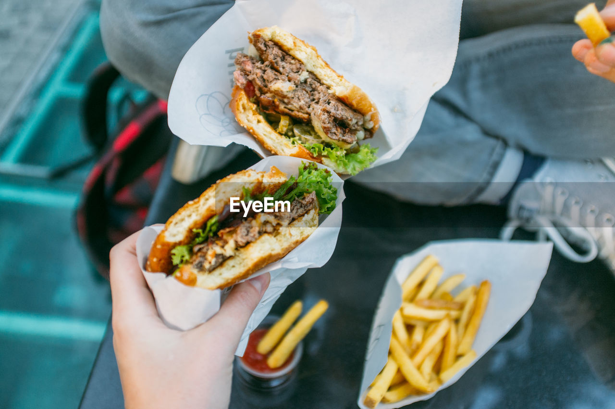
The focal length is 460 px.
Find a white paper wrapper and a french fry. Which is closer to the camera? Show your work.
White paper wrapper: pixel (280, 271), depth ≈ 32.9 cm
French fry: pixel (475, 318), depth ≈ 38.1 cm
Comparison: 32.9 < 38.1
Closer: white paper wrapper
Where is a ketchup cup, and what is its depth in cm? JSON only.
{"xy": [259, 364], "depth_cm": 37.8}
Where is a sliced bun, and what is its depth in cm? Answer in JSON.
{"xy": [205, 212], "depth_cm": 30.0}
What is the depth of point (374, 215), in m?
0.47
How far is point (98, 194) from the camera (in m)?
0.50
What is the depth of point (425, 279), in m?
0.41
